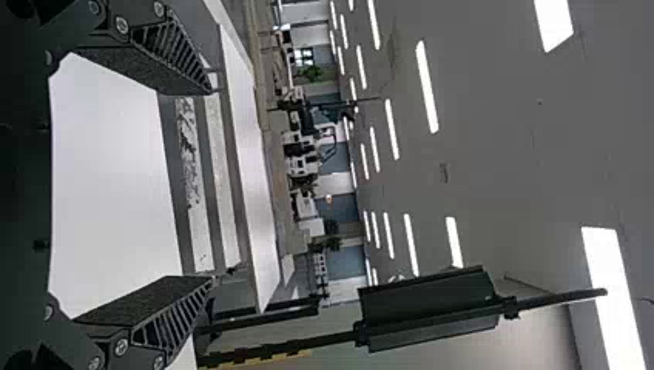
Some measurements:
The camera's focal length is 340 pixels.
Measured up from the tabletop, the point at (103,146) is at 0.00 metres.
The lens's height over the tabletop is 0.31 metres.
